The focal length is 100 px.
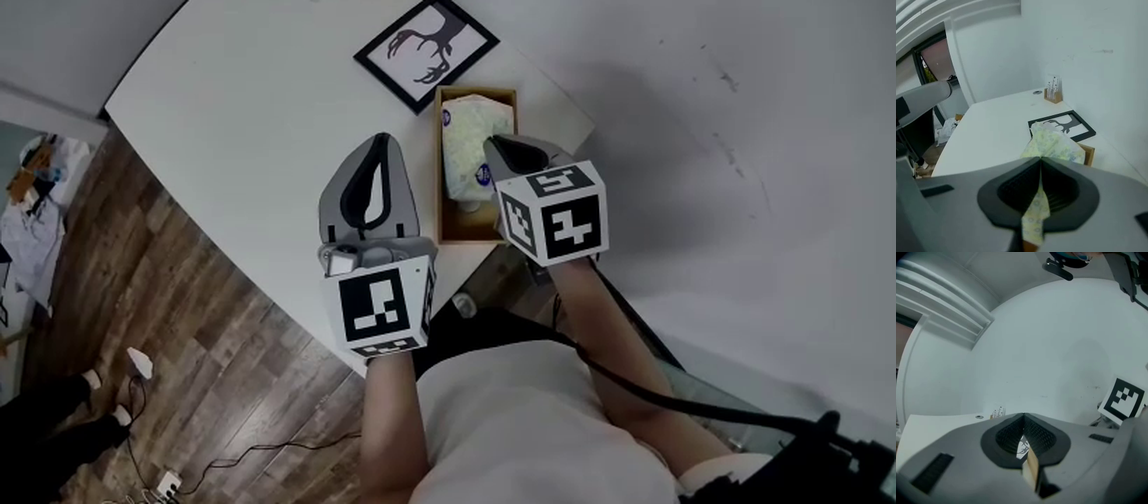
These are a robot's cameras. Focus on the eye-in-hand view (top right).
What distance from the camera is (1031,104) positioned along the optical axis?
533mm

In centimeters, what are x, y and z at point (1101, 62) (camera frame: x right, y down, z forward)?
(19.4, -15.2, 16.2)

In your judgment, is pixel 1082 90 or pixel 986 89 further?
pixel 986 89

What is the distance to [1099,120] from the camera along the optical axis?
24.6cm

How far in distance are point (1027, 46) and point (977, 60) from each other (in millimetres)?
657

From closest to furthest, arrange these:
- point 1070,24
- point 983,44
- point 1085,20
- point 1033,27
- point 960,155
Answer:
point 1085,20 → point 1070,24 → point 960,155 → point 1033,27 → point 983,44

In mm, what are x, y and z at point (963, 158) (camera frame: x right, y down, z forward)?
(-208, 118, 340)

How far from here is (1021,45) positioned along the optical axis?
105.5 centimetres

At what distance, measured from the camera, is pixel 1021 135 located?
1.201 ft

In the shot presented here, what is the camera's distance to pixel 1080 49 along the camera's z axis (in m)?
0.213

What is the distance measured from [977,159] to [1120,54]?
474 millimetres

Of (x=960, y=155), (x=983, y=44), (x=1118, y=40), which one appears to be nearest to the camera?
(x=1118, y=40)

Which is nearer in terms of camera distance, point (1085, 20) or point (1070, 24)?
point (1085, 20)

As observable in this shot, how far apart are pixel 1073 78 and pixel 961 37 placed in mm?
1433

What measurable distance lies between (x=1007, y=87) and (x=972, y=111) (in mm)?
842

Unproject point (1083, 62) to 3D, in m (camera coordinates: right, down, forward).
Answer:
(0.188, -0.195, 0.226)

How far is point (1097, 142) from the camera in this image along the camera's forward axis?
0.244 meters

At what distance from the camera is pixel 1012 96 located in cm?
69.9

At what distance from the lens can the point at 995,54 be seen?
3.522 feet

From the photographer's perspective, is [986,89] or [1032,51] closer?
[1032,51]

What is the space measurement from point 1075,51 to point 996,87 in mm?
1222

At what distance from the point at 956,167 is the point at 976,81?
121.1cm

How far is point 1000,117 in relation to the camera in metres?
0.497
